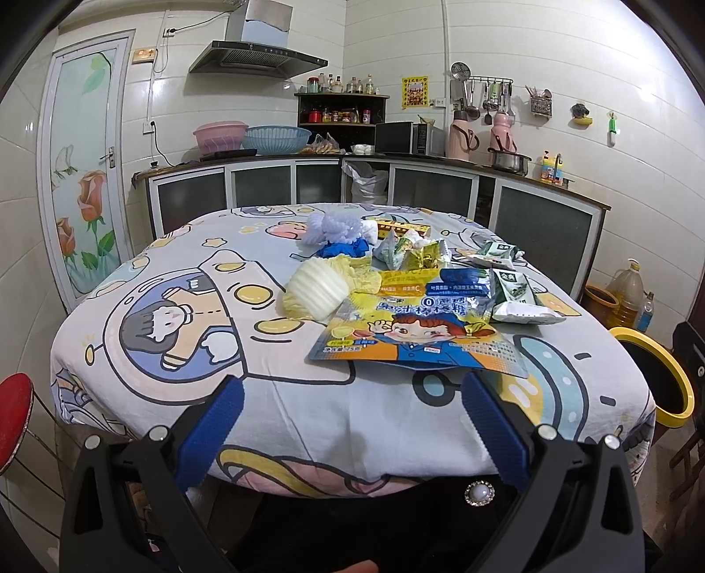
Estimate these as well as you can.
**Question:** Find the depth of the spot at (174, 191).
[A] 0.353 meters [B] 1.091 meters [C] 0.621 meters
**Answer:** [B] 1.091 meters

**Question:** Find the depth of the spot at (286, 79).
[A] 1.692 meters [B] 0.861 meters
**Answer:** [A] 1.692 meters

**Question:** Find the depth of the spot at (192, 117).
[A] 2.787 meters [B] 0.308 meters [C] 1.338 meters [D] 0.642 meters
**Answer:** [C] 1.338 meters

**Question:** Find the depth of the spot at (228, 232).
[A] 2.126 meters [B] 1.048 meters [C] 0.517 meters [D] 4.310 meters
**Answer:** [C] 0.517 meters

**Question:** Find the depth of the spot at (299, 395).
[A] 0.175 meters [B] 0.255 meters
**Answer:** [A] 0.175 meters

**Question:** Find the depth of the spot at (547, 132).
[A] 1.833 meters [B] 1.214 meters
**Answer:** [B] 1.214 meters

